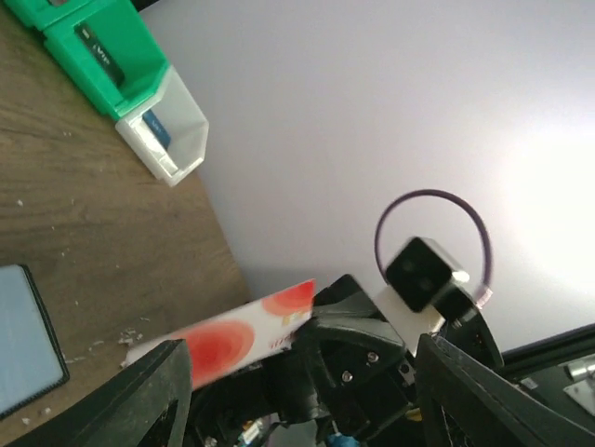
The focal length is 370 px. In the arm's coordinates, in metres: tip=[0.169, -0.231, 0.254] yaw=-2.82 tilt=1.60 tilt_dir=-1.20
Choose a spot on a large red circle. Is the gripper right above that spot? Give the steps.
Large red circle: pixel (219, 345)
Going straight down, the gripper lands: left of the picture
Offset right in the picture ≈ 0.025 m
Offset up in the picture ≈ 0.062 m
Picture right, in the arm's axes = (cos(yaw), sin(yaw)) = (cos(-2.82), sin(-2.82)) = (-0.949, -0.316)
Picture up, in the arm's axes = (-sin(yaw), cos(yaw)) = (0.316, -0.949)
Move = offset right × picture right + offset up × picture up = 0.025 × (-0.949, -0.316) + 0.062 × (0.316, -0.949) = (-0.004, -0.067) m
Target = tip + move = (0.169, -0.231) + (-0.004, -0.067) = (0.165, -0.298) m
Distance to move = √((-0.004)² + (-0.067)²) = 0.067 m
Lined up (within 0.02 m)? 0.067 ≥ 0.02, so no
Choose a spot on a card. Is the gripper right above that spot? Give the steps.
Card: pixel (255, 331)
Going straight down, the gripper lands: left of the picture
Offset right in the picture ≈ 0.029 m
Offset up in the picture ≈ 0.069 m
Picture right, in the arm's axes = (cos(yaw), sin(yaw)) = (cos(-2.82), sin(-2.82)) = (-0.949, -0.316)
Picture up, in the arm's axes = (-sin(yaw), cos(yaw)) = (0.316, -0.949)
Move = offset right × picture right + offset up × picture up = 0.029 × (-0.949, -0.316) + 0.069 × (0.316, -0.949) = (-0.006, -0.075) m
Target = tip + move = (0.169, -0.231) + (-0.006, -0.075) = (0.163, -0.306) m
Distance to move = √((-0.006)² + (-0.075)²) = 0.075 m
Lined up (within 0.02 m)? 0.075 ≥ 0.02, so no
